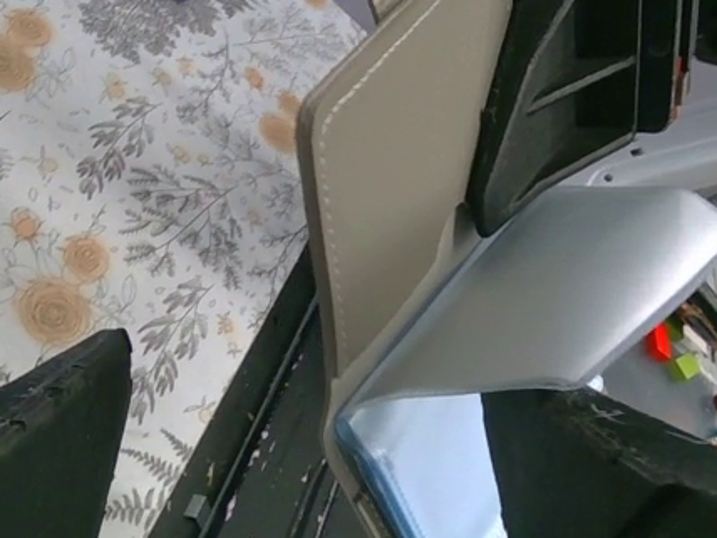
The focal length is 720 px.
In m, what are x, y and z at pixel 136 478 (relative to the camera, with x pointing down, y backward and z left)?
(0.110, -0.373, 0.117)

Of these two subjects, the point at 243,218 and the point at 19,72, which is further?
the point at 243,218

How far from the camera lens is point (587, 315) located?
13.4 cm

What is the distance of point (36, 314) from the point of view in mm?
377

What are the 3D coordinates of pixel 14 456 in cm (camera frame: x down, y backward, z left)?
(2.4, -9.0, 4.4)

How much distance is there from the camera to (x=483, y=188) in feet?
0.574

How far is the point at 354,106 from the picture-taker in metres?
0.116

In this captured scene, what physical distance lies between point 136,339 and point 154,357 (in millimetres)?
15

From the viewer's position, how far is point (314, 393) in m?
0.479

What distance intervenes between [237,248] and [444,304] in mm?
342

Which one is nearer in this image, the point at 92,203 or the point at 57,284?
the point at 57,284

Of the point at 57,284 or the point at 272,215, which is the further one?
the point at 272,215

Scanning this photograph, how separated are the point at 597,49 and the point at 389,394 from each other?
12.7cm

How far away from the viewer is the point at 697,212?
0.152m

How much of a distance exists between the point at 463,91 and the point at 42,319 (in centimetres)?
29.7

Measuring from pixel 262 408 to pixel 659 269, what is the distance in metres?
0.343

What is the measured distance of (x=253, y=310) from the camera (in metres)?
0.480

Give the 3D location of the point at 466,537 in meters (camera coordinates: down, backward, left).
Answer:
(0.066, -0.181, -0.026)

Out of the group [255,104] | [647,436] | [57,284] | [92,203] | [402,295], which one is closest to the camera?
[647,436]

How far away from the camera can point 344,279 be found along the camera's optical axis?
12.9 cm

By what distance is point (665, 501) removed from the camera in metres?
0.075

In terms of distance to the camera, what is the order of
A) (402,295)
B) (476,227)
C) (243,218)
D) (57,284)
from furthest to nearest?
(243,218) > (57,284) > (476,227) > (402,295)

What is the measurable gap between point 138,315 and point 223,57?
0.260 meters
